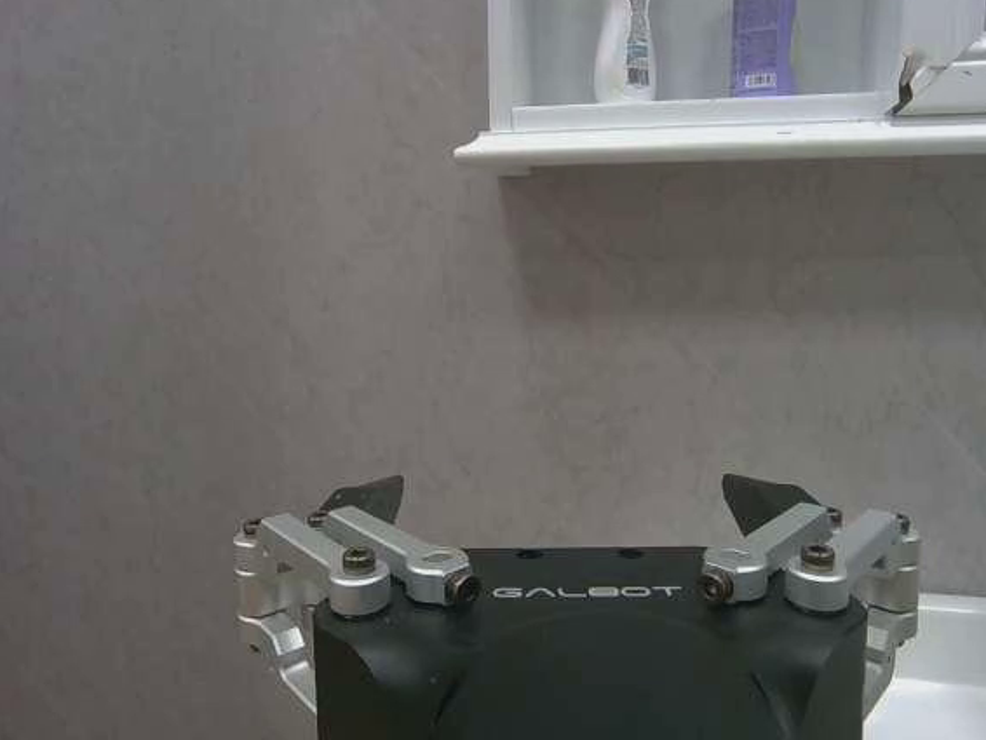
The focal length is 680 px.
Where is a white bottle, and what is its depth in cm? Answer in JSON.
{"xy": [626, 7], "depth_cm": 48.8}
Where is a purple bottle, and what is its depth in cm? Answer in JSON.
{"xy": [765, 13], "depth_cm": 47.0}
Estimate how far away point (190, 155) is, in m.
0.647
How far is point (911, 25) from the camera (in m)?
0.420
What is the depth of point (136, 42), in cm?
64.0
